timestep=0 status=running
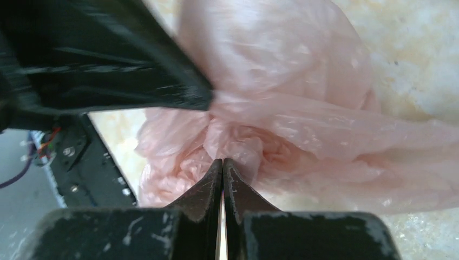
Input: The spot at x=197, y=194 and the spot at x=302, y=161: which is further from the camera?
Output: the spot at x=302, y=161
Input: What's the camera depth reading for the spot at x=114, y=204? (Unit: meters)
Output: 0.297 m
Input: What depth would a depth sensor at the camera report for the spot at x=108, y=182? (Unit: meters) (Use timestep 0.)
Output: 0.307 m
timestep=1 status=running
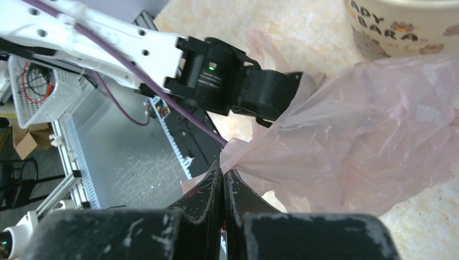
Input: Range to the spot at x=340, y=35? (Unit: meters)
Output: 0.453 m
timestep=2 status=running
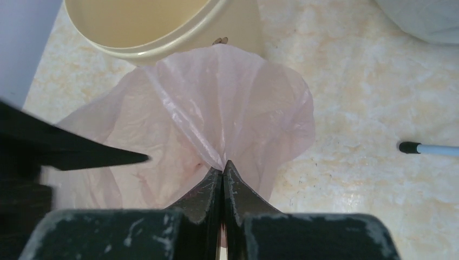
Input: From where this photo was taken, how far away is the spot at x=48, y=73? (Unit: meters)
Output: 0.627 m
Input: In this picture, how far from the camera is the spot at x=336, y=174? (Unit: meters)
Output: 0.397 m
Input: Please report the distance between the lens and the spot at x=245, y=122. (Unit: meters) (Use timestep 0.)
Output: 0.144 m
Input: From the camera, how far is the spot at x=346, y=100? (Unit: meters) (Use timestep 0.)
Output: 0.170 m
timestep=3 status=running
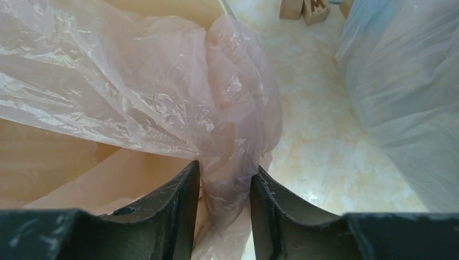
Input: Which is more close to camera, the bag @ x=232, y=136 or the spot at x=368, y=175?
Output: the bag @ x=232, y=136
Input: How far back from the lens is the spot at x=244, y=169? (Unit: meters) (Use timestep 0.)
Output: 0.142 m
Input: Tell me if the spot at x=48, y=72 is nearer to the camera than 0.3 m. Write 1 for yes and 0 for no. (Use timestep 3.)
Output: 1
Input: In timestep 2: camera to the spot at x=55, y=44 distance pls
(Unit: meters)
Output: 0.636 m
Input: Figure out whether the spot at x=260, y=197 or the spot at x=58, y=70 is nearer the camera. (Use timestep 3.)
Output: the spot at x=260, y=197
